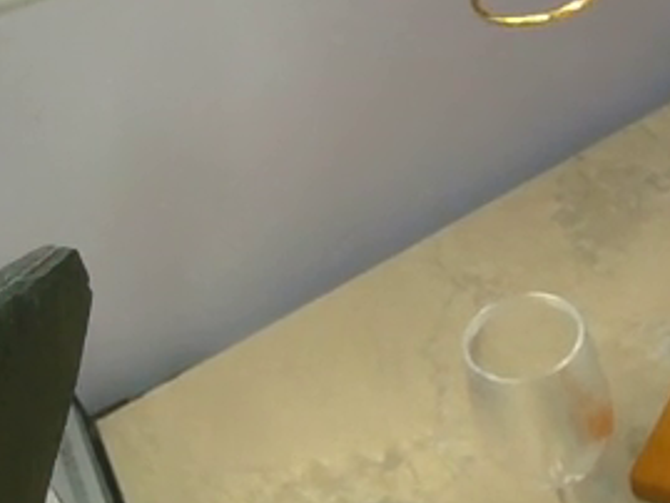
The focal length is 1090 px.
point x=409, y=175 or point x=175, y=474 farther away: Point x=409, y=175
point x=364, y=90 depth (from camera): 837 mm
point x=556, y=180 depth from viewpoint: 883 mm
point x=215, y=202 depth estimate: 835 mm
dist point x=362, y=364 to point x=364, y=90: 210 mm
